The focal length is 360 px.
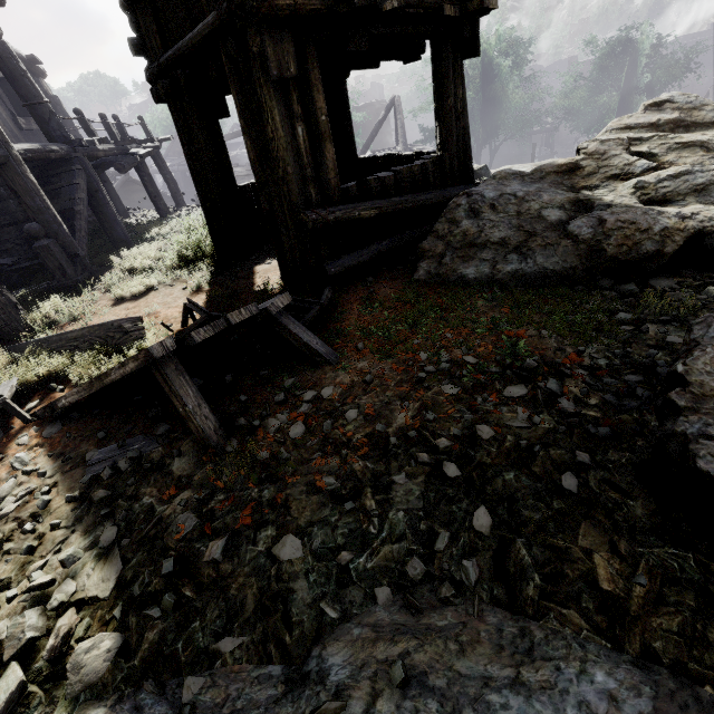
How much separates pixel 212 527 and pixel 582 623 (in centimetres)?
202

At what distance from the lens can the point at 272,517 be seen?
7.23ft

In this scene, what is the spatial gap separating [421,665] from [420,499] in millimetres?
746

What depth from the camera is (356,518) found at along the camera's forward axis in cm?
209

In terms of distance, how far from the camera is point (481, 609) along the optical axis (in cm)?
171

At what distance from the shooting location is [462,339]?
3.31 meters

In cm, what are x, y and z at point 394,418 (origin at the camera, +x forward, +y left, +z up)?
(263, -28, -46)

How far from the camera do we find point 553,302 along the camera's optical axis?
3.60 metres

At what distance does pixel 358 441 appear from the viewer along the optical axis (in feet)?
8.18

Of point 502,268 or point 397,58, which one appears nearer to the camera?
point 502,268

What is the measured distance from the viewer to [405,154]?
7043mm

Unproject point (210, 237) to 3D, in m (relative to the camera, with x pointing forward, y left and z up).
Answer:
(7.58, 3.12, 2.55)

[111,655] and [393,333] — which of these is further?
[393,333]

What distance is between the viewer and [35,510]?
102 inches

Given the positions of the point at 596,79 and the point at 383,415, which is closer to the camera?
the point at 383,415

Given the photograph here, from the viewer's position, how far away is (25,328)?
5.33m

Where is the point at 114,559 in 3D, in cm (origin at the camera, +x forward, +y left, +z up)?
(220, 149, -125)

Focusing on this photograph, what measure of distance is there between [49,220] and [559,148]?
79.9 metres

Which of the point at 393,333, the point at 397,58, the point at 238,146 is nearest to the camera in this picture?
the point at 393,333

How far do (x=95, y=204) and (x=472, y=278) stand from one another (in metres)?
9.13

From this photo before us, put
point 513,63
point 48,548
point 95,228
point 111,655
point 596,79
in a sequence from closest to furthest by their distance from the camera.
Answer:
point 111,655
point 48,548
point 95,228
point 596,79
point 513,63

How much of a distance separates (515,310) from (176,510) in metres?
3.33

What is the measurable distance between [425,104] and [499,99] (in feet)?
19.7
